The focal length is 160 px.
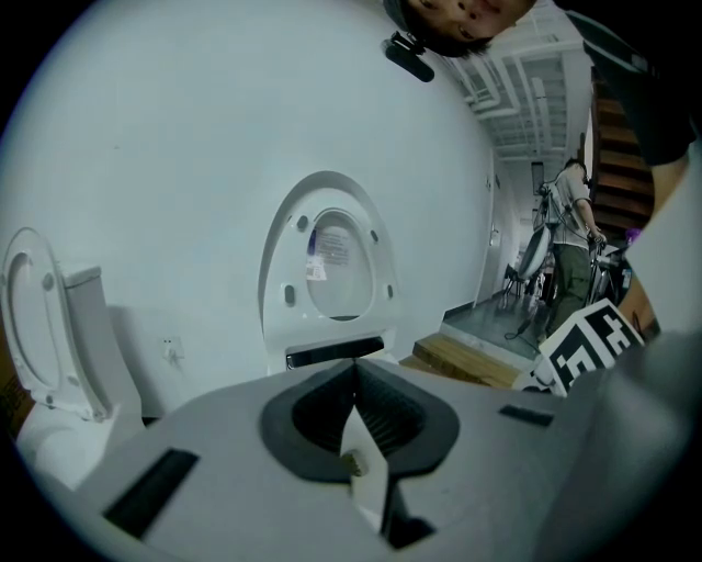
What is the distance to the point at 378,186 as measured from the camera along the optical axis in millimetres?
602

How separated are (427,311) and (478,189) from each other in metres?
1.206

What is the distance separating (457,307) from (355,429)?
134.5 centimetres

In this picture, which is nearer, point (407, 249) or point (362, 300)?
point (362, 300)

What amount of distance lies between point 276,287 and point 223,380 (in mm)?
478

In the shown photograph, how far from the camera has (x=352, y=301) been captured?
0.512 meters

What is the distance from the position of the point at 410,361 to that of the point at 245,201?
1.221 metres

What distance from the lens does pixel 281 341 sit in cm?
32.3

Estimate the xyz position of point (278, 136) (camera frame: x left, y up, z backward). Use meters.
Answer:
(0.215, 0.422, -0.375)

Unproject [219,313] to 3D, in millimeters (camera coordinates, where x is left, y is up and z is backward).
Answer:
(392, -102, -414)

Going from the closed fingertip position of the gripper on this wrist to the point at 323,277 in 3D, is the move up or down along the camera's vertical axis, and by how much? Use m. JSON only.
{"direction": "up", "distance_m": 0.060}

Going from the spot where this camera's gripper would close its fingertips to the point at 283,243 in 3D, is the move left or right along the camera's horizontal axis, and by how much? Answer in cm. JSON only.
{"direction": "left", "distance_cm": 15.9}

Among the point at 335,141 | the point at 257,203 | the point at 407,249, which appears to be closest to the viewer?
the point at 257,203

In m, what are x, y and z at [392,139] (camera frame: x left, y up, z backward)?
(-0.178, 0.605, -0.581)

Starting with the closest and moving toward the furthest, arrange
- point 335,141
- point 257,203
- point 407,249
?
point 257,203 < point 335,141 < point 407,249

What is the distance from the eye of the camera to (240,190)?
0.371 metres

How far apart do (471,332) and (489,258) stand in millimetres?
1134

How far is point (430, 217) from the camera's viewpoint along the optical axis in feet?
2.714

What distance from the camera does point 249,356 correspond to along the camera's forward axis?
1.603 feet

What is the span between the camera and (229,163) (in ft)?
1.092

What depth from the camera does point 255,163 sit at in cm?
36.8

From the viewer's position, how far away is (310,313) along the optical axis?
0.356m

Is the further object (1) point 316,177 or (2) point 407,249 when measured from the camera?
(2) point 407,249

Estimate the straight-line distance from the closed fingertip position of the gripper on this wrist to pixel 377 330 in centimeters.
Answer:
39.3

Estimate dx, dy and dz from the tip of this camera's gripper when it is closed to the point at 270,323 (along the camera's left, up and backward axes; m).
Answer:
(0.170, -0.035, -0.198)

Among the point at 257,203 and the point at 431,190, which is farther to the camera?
the point at 431,190

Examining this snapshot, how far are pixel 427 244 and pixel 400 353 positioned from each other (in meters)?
0.699
